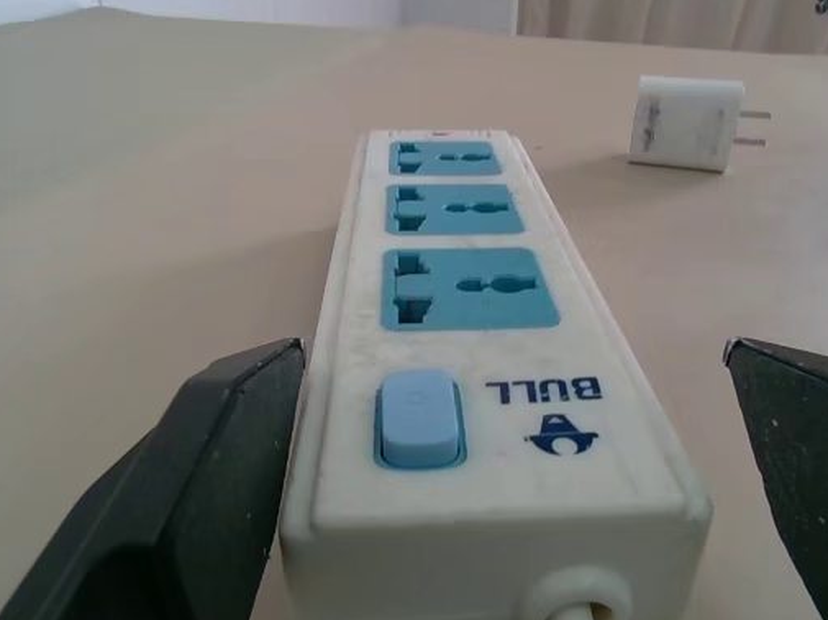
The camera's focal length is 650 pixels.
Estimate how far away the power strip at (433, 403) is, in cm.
10.5
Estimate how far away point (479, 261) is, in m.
0.14
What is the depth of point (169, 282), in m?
0.21
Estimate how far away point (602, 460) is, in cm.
9.1
